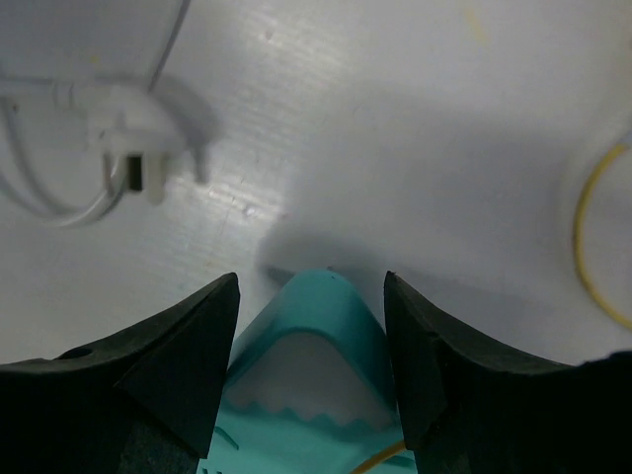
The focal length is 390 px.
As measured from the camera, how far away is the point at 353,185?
5.95 inches

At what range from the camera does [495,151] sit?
5.53 inches

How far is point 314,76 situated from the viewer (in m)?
0.142

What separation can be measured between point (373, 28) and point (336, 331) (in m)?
0.104

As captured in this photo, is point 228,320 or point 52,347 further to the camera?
point 52,347

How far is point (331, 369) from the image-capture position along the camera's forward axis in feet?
0.394

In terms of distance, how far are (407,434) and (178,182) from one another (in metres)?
0.126

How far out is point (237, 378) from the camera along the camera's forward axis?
12.3 cm

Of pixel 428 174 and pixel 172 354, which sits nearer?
pixel 172 354

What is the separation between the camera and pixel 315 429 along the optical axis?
0.411 feet

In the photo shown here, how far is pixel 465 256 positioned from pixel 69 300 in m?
0.183

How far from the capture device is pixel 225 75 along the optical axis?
0.146 metres

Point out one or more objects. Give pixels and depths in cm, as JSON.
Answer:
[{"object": "small white plug", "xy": [133, 138], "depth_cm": 15.8}]

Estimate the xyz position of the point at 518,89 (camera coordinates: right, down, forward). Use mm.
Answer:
(68, -51, 134)

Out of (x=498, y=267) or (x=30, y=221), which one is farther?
(x=30, y=221)

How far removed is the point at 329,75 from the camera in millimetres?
141

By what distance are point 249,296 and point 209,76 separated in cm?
9.1

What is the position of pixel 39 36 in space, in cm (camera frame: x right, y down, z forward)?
(-11.2, -7.8, 15.1)
